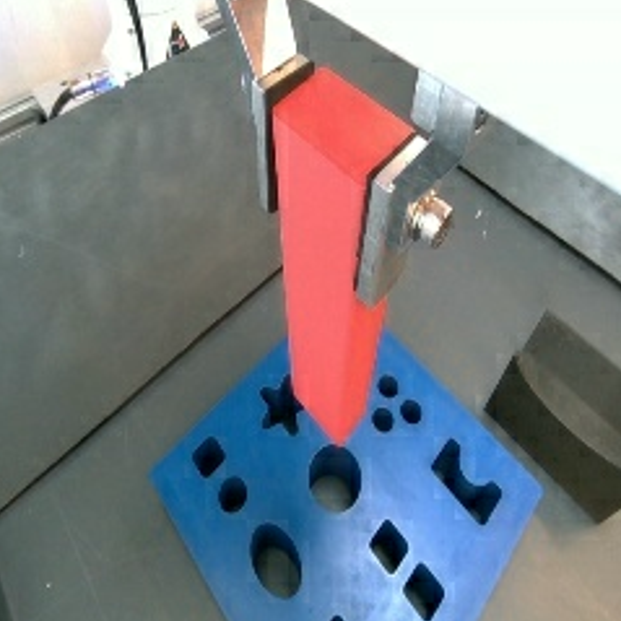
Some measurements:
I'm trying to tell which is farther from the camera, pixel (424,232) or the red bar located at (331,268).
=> The red bar located at (331,268).
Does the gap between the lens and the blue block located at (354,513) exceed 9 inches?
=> Yes.
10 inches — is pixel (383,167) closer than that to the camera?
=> Yes.
